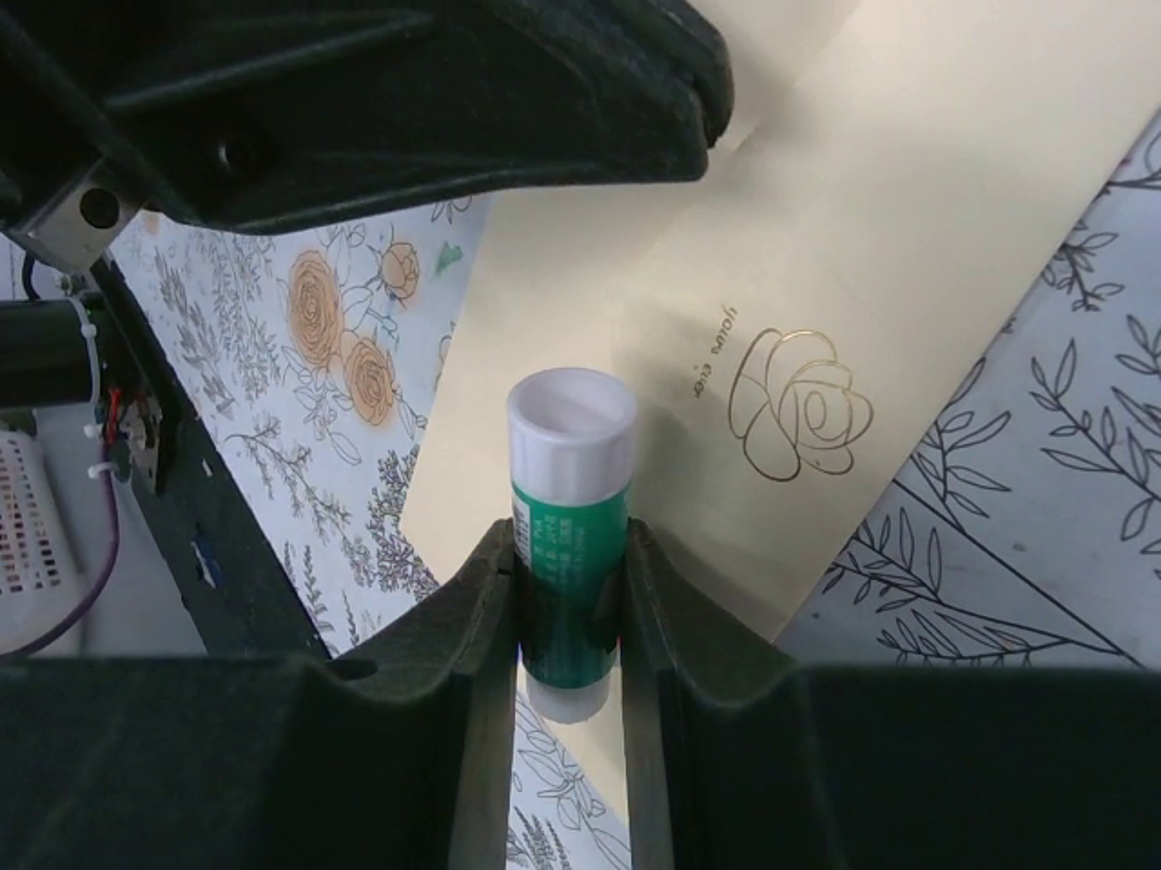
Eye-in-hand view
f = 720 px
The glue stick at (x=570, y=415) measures 0.7 inches across.
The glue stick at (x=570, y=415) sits 4.1 inches from the camera.
